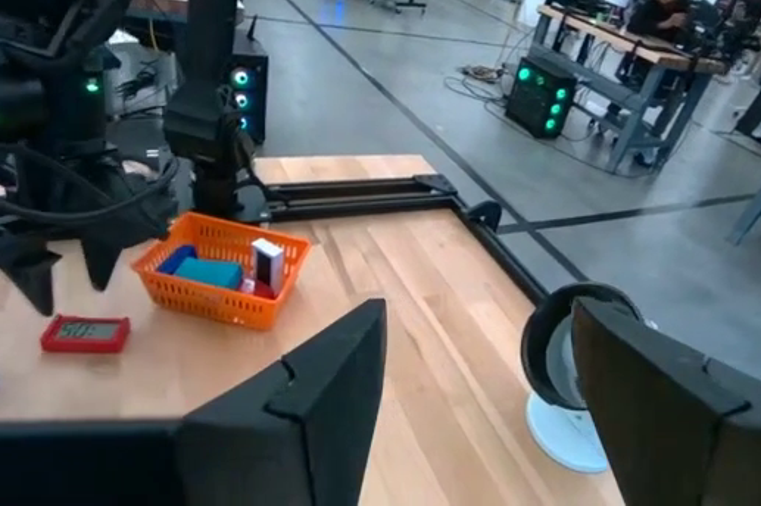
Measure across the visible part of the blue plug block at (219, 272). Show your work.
Real size: about 6.9 cm
Edge pixels: (180, 265), (242, 277)
Apparent size = sqrt((242 - 180)^2 + (277 - 265)^2) = 63 px
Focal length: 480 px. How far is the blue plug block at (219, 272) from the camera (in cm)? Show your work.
Depth = focal length * real size / apparent size = 480 * 6.9 / 63 = 52.6 cm
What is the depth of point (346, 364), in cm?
7.3
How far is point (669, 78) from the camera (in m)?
3.248
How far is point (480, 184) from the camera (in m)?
2.802
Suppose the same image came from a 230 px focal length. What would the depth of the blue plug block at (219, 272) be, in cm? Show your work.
Depth = focal length * real size / apparent size = 230 * 6.9 / 63 = 25.2 cm
